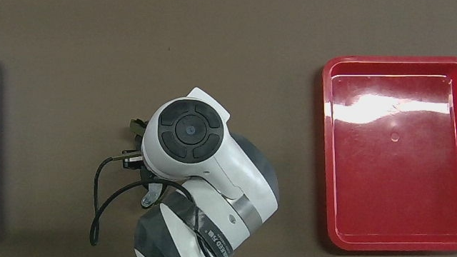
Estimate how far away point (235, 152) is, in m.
0.52
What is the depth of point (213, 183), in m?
0.53
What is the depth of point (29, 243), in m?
0.84
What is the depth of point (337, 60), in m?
0.85
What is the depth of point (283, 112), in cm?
87.4
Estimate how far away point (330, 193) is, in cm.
82.6
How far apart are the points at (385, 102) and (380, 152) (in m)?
0.09
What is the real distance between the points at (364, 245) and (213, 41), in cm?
43.7
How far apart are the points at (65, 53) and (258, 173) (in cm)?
49.1
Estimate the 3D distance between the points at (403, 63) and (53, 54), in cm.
61.6
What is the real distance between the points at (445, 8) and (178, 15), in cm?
48.4
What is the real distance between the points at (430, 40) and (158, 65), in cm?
49.4
